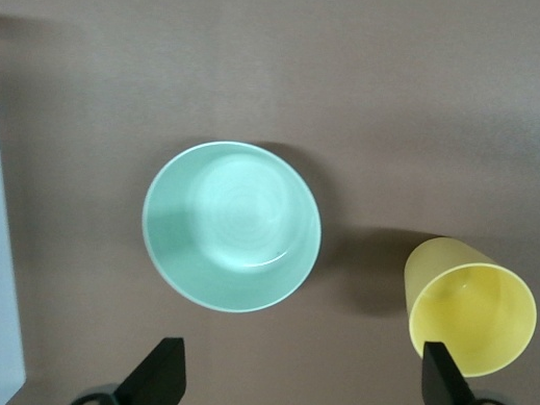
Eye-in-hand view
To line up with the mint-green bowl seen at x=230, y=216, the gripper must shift left.
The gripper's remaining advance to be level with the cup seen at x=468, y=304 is 14.2 centimeters.
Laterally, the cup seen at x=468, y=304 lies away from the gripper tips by 11.6 centimeters to the right.
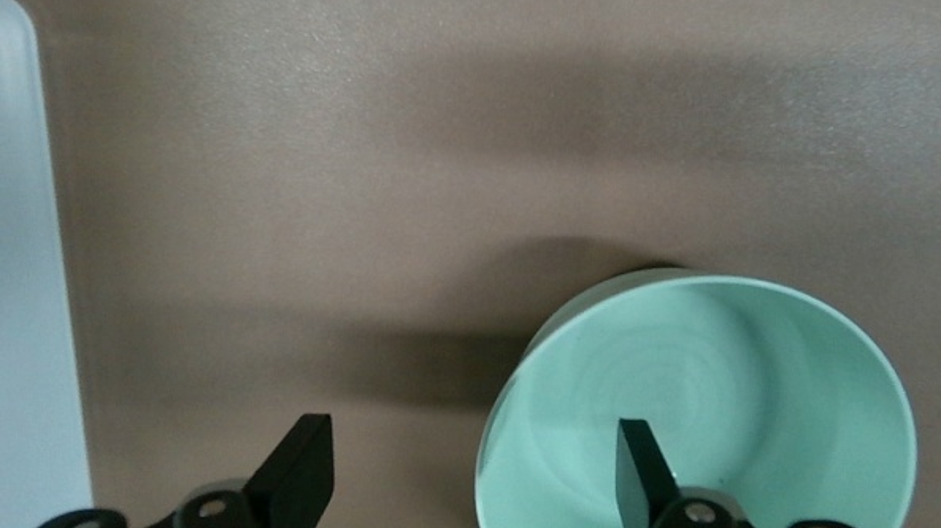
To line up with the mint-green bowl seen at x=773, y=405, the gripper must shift right.
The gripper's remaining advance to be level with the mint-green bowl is 4.3 centimeters.
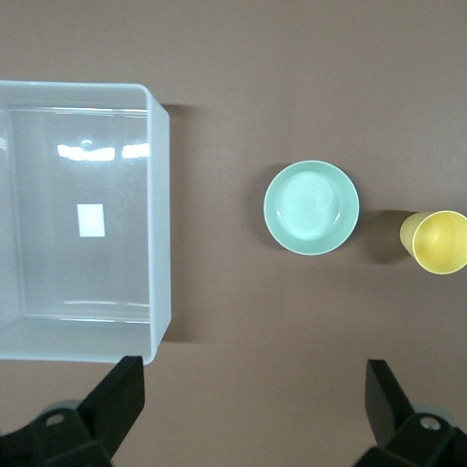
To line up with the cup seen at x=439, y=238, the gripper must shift right.
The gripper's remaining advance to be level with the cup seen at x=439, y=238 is 34.8 centimeters.
